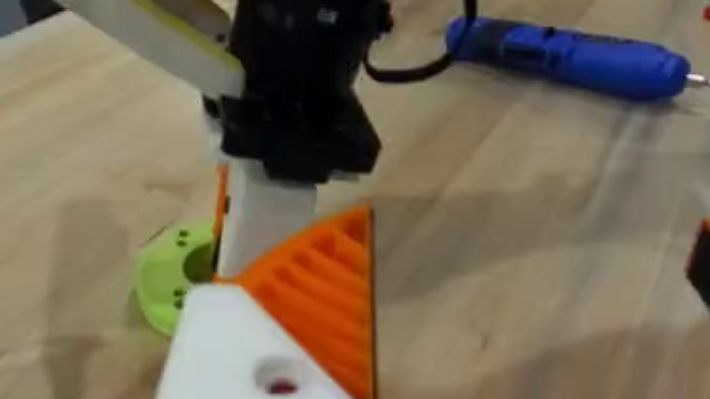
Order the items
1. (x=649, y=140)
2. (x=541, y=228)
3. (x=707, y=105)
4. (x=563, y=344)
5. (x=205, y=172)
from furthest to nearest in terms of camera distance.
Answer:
(x=707, y=105), (x=649, y=140), (x=205, y=172), (x=541, y=228), (x=563, y=344)

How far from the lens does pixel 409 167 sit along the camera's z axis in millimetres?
502

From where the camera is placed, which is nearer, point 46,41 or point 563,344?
point 563,344

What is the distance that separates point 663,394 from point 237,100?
254 millimetres

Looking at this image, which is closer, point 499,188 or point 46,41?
point 499,188

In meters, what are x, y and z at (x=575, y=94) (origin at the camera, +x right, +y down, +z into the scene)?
(0.189, -0.090, 0.592)

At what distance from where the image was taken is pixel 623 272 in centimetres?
41.7

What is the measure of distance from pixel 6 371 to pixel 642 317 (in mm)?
339

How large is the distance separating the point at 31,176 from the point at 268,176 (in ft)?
0.85

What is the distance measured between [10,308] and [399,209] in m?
0.24

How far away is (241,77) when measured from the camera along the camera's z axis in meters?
0.28

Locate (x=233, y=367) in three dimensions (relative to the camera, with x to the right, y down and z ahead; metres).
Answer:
(-0.026, 0.036, 0.148)

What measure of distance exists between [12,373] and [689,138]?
1.614ft

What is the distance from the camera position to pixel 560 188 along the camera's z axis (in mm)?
483

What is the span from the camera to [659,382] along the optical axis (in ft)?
1.15

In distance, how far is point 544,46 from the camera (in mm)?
588

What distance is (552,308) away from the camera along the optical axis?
0.39m

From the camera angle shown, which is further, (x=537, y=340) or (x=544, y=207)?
(x=544, y=207)

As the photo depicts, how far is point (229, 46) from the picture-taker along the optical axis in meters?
0.28

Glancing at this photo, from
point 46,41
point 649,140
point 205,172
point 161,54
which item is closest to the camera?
point 161,54

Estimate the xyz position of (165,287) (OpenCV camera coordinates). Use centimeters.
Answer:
(-10.1, 4.7, 37.1)

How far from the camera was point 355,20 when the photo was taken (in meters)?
0.27

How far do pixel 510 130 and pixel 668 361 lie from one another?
0.761ft
